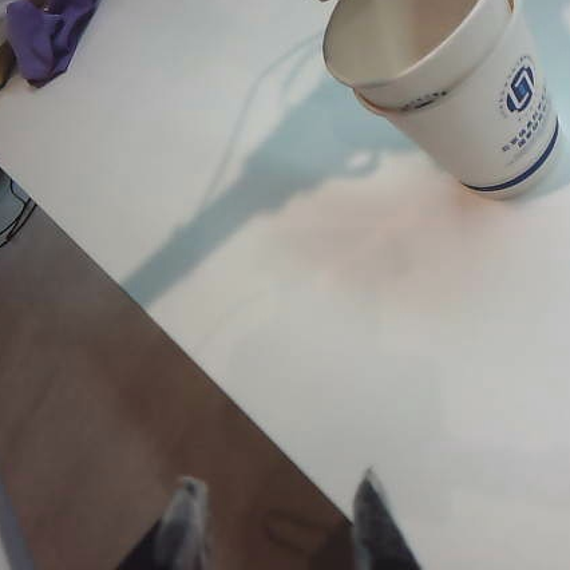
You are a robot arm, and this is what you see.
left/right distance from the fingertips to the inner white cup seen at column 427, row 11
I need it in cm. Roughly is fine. Best guess: 4 cm right.
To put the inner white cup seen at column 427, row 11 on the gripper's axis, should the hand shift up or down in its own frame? Move the gripper up.
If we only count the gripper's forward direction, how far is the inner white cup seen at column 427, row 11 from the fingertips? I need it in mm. Around 210 mm forward.
